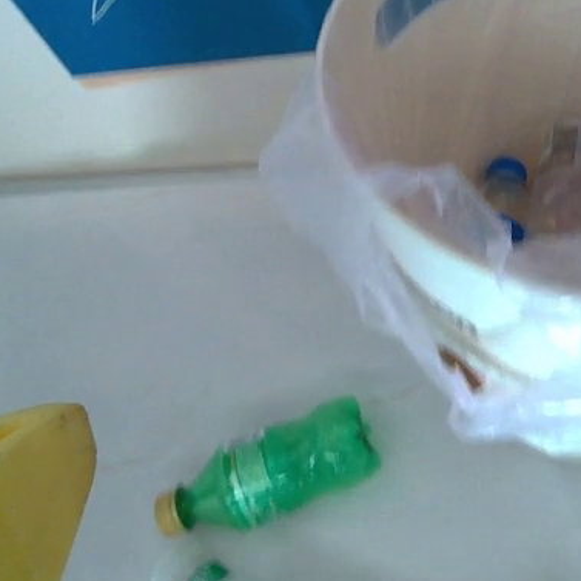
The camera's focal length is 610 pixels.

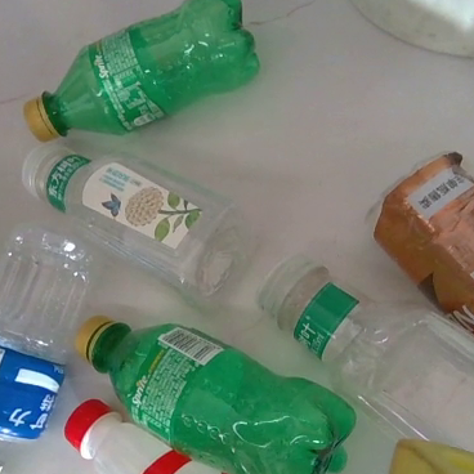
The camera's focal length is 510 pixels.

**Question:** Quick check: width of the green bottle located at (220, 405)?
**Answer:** A gripper closing on the green bottle located at (220, 405) needs an opening of about 5.6 centimeters.

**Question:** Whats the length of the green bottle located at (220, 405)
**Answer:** The estimated length of the green bottle located at (220, 405) is 14.6 centimeters.

